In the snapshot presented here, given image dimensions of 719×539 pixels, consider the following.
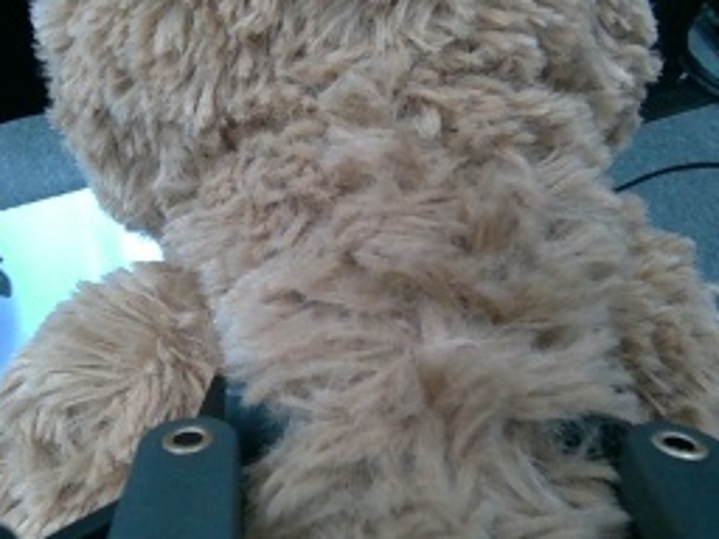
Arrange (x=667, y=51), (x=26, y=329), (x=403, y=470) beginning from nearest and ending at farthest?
(x=403, y=470) < (x=26, y=329) < (x=667, y=51)

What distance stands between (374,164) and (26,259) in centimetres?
48.8

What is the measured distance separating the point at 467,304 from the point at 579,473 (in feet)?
0.08

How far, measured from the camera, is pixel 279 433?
0.07m

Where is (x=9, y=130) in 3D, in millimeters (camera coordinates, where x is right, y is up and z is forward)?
(-754, 300, 1295)

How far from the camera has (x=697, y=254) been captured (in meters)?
1.32

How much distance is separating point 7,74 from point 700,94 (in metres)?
1.52

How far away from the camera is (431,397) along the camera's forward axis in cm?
7.2

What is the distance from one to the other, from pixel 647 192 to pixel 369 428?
1.48 meters

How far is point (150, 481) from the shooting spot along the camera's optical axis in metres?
0.06

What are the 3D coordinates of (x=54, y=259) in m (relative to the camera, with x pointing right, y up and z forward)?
(-0.248, 0.008, 0.488)

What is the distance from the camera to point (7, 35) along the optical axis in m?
1.00

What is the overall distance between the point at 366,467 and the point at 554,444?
0.91 inches

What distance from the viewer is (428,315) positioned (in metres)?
0.08

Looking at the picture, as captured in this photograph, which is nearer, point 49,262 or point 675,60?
point 49,262

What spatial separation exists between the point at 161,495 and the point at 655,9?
1651mm

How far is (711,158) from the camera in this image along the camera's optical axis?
144.5 cm

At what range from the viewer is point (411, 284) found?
0.08 meters

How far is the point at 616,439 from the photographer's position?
2.94 inches

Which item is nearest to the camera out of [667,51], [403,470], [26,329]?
[403,470]

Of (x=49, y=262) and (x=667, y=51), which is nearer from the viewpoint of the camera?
(x=49, y=262)

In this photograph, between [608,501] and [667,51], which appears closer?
[608,501]

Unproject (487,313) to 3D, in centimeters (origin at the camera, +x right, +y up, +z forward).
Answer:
(1.6, -0.6, 7.8)
